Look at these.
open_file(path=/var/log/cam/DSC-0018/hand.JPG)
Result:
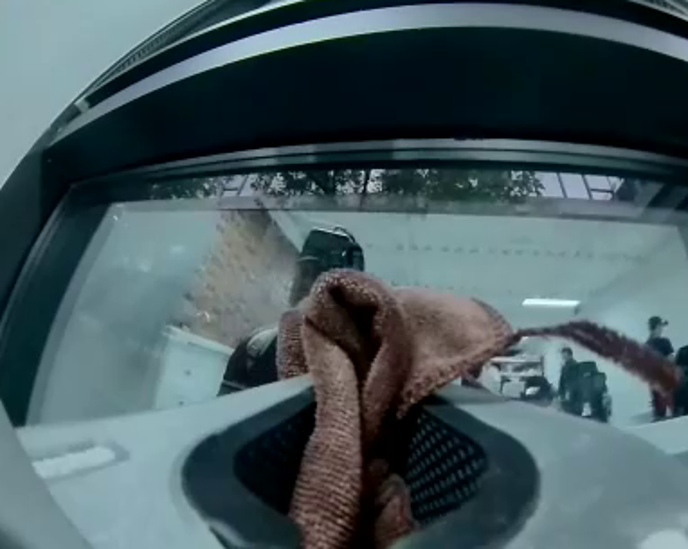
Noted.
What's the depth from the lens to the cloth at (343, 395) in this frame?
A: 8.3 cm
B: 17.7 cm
A
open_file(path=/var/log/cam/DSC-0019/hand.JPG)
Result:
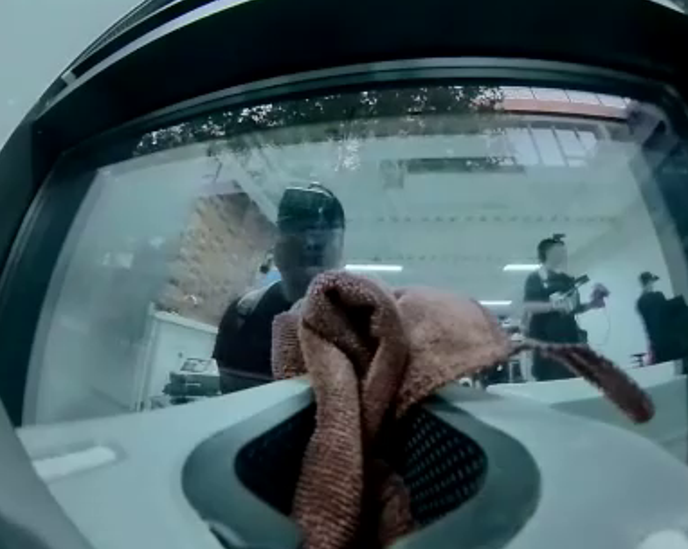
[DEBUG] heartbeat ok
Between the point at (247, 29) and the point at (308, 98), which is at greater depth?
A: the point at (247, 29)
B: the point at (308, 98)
B
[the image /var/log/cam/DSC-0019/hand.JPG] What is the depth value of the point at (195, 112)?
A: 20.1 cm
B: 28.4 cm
B
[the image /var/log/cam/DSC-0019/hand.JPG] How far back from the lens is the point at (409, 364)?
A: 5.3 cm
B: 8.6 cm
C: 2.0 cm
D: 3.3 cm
B
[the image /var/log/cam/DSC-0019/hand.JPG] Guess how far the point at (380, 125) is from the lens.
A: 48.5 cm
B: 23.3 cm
B
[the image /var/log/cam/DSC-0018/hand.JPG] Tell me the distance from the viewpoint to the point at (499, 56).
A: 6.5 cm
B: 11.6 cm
B
